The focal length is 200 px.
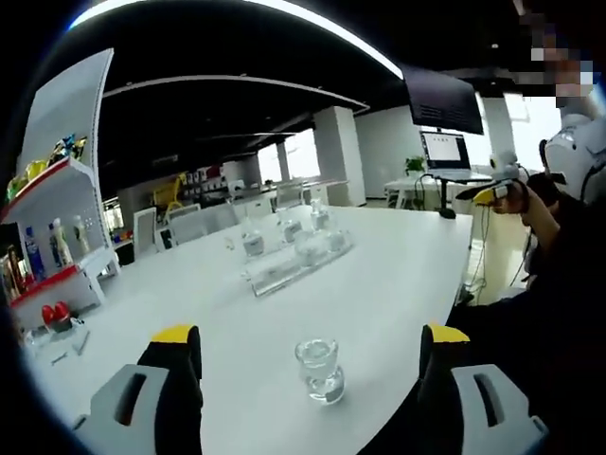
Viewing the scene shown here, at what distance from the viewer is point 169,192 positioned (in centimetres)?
234.8

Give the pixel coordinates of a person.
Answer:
(568, 218)

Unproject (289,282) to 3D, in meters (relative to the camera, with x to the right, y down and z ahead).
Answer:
(-0.047, 0.121, 0.458)

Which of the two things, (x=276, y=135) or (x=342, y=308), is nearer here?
(x=342, y=308)

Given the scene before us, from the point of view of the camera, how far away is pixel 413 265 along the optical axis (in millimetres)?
433

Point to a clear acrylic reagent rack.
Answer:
(294, 255)

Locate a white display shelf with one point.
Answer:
(68, 201)

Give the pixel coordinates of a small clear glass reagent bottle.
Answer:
(319, 368)

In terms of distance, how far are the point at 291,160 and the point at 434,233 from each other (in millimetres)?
5849

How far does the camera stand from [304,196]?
340.1 cm

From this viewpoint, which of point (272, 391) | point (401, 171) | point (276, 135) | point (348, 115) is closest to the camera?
point (272, 391)

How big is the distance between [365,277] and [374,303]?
0.100 meters

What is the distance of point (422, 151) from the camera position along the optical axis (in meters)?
4.095

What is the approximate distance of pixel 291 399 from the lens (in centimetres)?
17.6

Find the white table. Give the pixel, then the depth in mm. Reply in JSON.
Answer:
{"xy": [397, 284], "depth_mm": 376}

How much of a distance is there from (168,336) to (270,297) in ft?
1.163

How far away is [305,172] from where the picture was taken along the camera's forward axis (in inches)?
227.37

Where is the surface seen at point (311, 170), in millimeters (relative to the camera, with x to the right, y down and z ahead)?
(56, -1756, 5616)

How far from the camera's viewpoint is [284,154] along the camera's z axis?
5.937 meters

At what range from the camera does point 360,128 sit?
510.3cm

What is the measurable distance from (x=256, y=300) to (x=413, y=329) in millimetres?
316

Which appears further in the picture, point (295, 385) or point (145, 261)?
point (145, 261)
